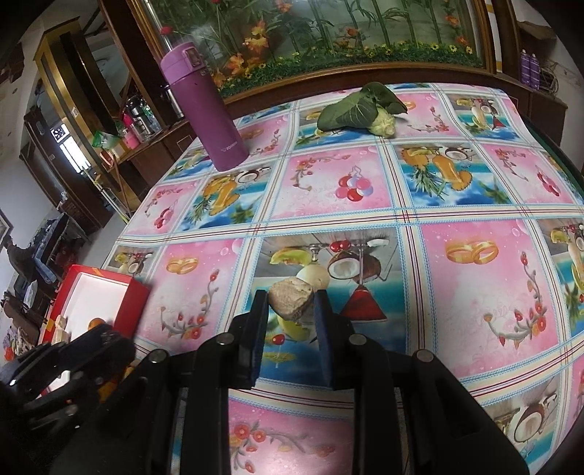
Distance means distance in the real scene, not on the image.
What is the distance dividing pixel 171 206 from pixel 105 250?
2.799 m

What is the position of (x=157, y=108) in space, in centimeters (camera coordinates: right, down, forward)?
(-88.7, -89.4, 113.1)

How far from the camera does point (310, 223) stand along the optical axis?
0.705 ft

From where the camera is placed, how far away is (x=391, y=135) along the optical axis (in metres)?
0.265

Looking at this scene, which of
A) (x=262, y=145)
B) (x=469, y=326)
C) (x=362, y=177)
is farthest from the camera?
(x=262, y=145)

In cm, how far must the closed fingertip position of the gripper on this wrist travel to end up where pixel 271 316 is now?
4.5

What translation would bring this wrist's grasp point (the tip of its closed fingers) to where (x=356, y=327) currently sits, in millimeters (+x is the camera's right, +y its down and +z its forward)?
(45, 22, 11)

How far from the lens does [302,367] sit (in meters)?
0.134

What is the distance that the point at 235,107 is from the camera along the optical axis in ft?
3.593

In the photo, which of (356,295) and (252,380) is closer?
(252,380)

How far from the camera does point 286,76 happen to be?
962mm

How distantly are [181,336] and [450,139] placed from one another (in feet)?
1.341

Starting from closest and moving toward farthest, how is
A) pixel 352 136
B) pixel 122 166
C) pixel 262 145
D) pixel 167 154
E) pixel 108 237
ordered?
1. pixel 352 136
2. pixel 262 145
3. pixel 167 154
4. pixel 122 166
5. pixel 108 237

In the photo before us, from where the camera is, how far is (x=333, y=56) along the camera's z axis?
2.770 feet

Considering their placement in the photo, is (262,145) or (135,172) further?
(135,172)

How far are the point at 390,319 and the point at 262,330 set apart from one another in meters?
0.091

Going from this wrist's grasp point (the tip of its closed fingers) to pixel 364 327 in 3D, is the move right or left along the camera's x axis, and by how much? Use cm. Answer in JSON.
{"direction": "right", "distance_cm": 4.9}

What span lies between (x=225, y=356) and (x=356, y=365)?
4.7 centimetres

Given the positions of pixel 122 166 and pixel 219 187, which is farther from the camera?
pixel 122 166

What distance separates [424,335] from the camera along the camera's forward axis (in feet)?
0.389

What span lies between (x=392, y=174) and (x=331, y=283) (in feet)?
0.476

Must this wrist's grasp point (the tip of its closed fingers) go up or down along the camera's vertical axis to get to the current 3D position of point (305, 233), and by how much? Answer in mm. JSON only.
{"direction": "up", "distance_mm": 44}

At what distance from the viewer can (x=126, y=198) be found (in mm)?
1723

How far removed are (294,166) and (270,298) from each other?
0.211 m

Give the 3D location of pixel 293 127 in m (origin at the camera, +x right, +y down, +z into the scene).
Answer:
(0.007, -0.210, 0.377)

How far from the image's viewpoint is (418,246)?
6.32 inches

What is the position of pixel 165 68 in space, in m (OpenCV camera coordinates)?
(-0.177, -0.247, 0.214)
